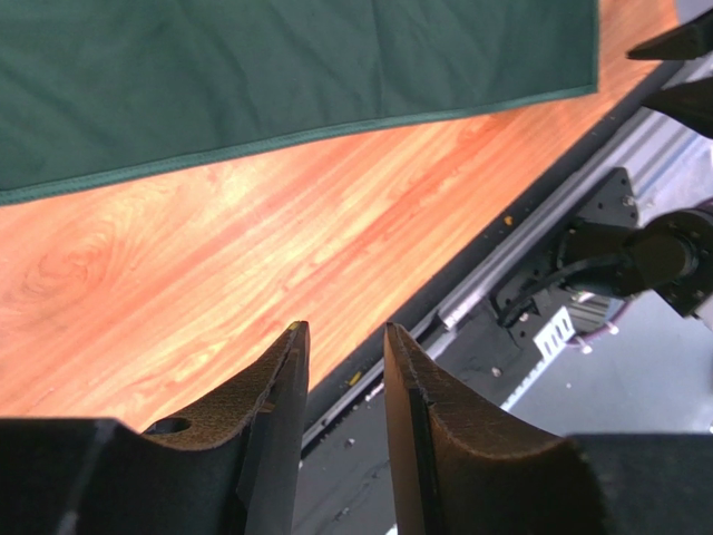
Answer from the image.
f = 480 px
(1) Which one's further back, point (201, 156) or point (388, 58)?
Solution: point (388, 58)
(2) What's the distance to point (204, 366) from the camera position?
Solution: 30 centimeters
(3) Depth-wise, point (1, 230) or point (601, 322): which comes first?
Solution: point (1, 230)
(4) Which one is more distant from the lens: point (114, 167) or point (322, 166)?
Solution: point (322, 166)
